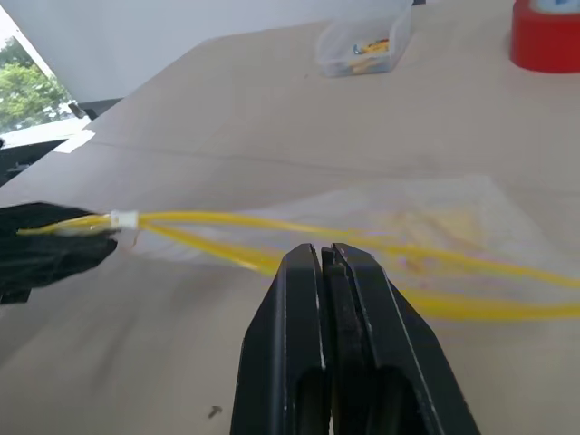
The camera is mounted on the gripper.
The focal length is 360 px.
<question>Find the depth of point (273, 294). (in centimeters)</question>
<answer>7.1</answer>
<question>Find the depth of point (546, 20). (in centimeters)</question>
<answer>31.0</answer>
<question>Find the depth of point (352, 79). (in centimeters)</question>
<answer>43.1</answer>
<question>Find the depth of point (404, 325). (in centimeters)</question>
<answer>6.3</answer>
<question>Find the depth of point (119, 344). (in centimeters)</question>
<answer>24.4</answer>
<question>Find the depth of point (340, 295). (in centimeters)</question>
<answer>6.9</answer>
